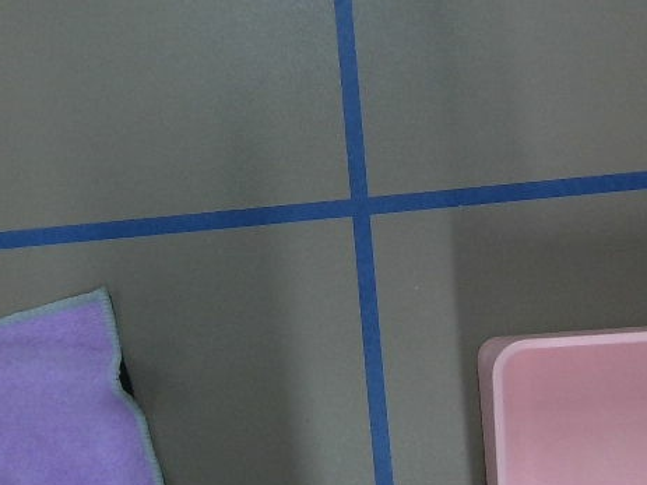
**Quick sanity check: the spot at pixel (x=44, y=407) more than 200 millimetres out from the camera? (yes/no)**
Yes.

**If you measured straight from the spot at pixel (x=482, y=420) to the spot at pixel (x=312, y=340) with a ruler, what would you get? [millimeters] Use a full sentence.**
The 3D distance between the spot at pixel (x=482, y=420) and the spot at pixel (x=312, y=340) comes to 104 millimetres.

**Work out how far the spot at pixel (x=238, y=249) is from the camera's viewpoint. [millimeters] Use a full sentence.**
Judging by eye, the spot at pixel (x=238, y=249) is 374 millimetres from the camera.

